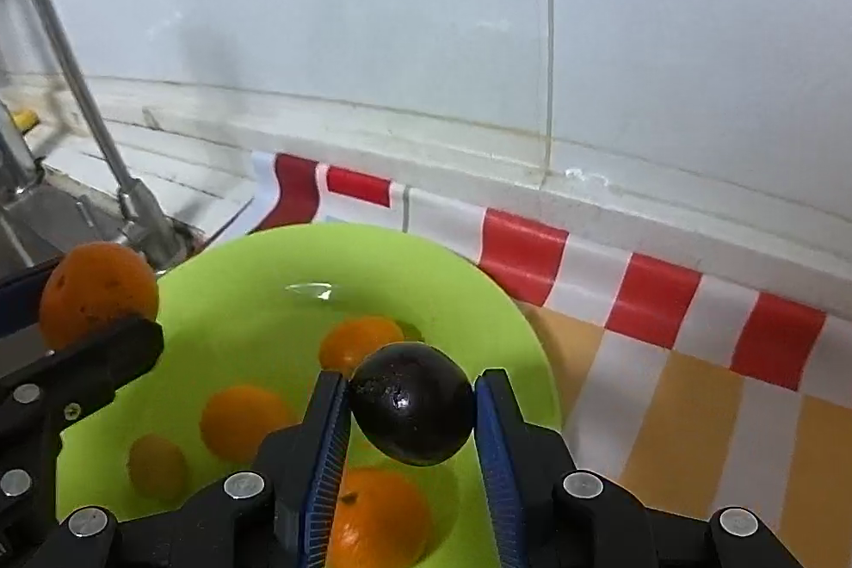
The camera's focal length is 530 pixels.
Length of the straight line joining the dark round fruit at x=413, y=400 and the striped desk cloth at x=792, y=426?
18.1 cm or so.

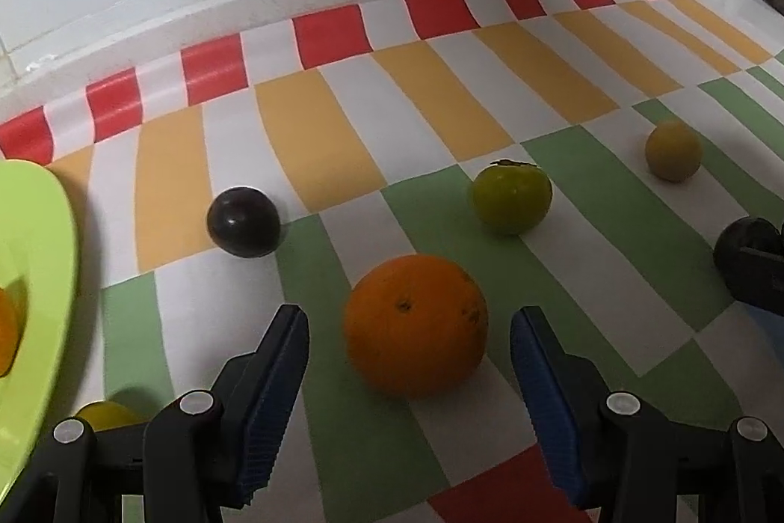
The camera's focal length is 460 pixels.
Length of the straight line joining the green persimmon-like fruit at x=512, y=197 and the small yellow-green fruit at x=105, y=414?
15.2 cm or so.

